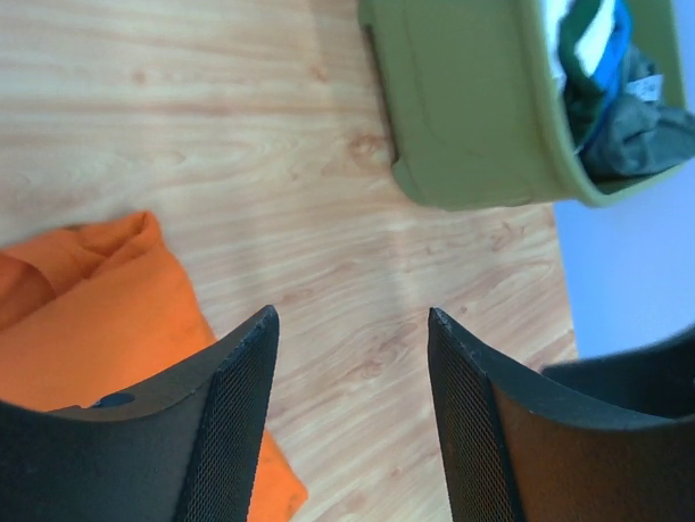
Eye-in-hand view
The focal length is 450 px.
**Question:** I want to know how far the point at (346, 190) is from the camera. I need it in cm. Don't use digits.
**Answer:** Thirty-eight centimetres

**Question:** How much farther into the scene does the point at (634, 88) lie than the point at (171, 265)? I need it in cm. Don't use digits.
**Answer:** Twenty-three centimetres

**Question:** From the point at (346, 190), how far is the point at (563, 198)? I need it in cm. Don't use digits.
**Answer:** Seventeen centimetres

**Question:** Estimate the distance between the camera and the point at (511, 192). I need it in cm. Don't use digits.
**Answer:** Thirty-five centimetres

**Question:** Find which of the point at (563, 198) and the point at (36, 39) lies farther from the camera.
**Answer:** The point at (563, 198)

